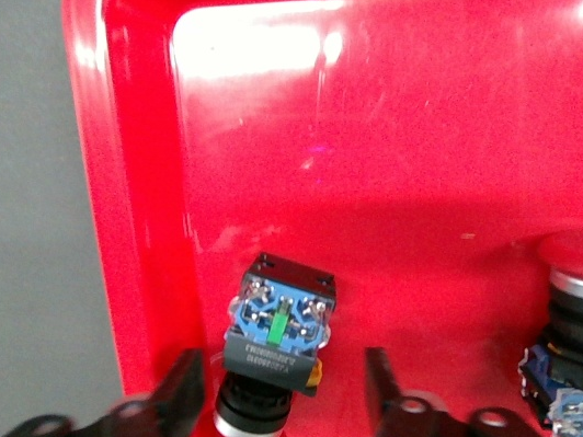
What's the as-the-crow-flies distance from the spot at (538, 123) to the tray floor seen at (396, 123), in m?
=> 0.053
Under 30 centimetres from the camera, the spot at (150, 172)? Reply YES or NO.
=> YES.
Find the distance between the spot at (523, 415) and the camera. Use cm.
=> 17.6
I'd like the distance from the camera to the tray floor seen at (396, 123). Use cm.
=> 15.8
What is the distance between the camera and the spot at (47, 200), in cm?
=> 17.8
